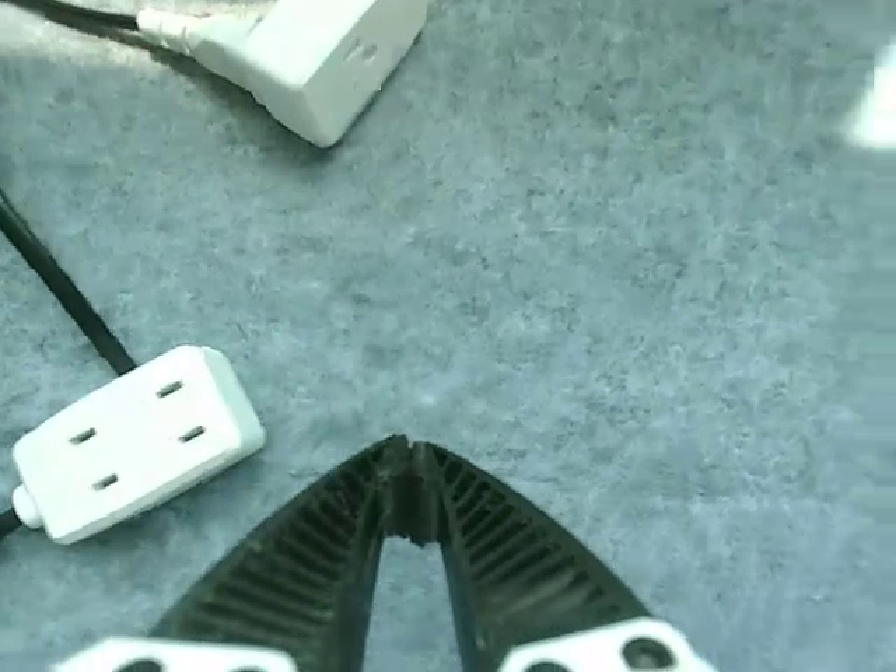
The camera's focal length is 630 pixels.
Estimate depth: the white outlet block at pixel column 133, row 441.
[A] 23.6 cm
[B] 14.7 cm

B

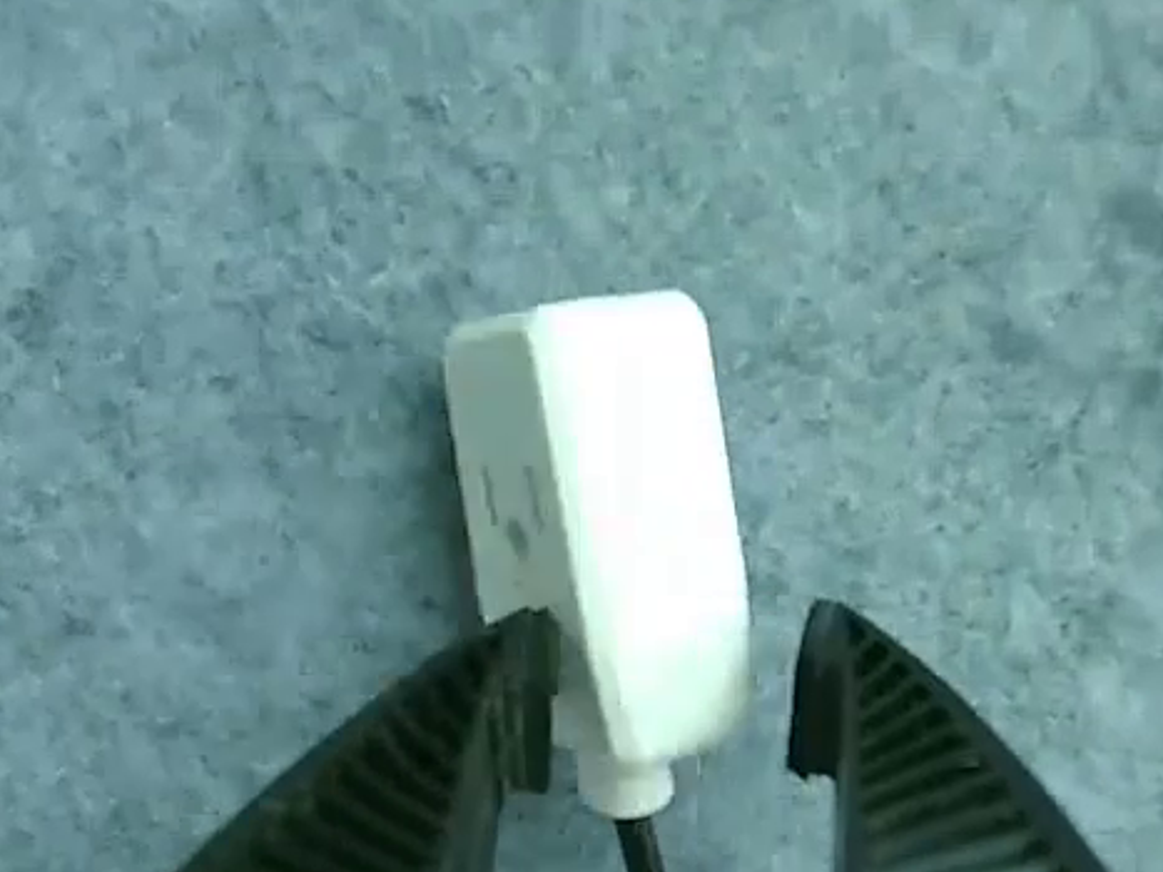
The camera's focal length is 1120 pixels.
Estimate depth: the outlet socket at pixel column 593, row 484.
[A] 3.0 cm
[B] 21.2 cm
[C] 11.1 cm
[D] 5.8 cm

C

